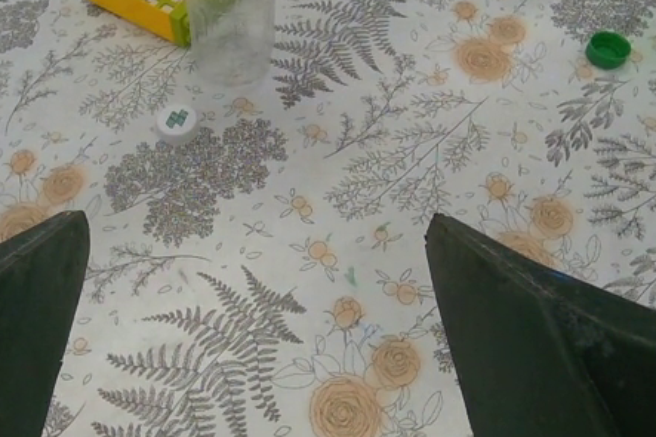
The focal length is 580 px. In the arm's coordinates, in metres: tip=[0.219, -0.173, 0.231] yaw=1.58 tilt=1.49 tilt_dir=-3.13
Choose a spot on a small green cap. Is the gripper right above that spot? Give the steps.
Small green cap: pixel (609, 49)
Going straight down, the gripper lands at: (265, 410)
Gap right in the image ≈ 0.272 m
Gap up in the image ≈ 0.265 m
Image right, in the arm's axes = (cos(yaw), sin(yaw)) = (cos(1.58), sin(1.58)) = (-0.009, 1.000)
Image up, in the arm's axes = (-sin(yaw), cos(yaw)) = (-1.000, -0.009)
Move = gap right · image right + gap up · image up = 0.272 · (-0.009, 1.000) + 0.265 · (-1.000, -0.009) = (-0.267, 0.270) m
New position = tip + move = (0.219, -0.173) + (-0.267, 0.270) = (-0.048, 0.097) m
Length of the move = √((-0.267)² + 0.270²) = 0.380 m
Lined up (within 0.02 m)? 0.380 ≥ 0.02, so no
